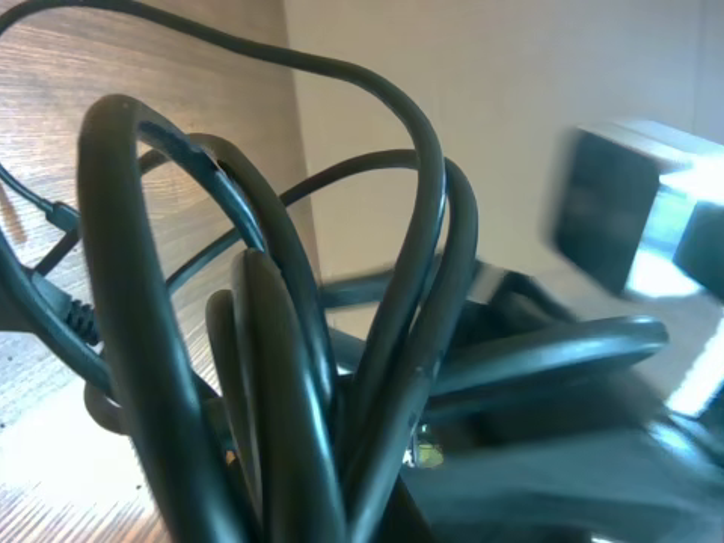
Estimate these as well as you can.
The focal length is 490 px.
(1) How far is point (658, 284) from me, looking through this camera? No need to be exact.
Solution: 5 inches or so.
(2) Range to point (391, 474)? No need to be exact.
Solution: I'd say 3 inches.
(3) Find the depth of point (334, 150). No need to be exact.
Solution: Approximately 35 inches.
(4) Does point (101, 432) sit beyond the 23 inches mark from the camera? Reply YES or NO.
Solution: NO
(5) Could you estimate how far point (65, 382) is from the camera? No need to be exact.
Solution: Depth: 13 inches.
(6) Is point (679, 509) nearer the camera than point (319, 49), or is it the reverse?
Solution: I'd say point (679, 509).
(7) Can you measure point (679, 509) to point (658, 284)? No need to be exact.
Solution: Roughly 2 inches in a straight line.
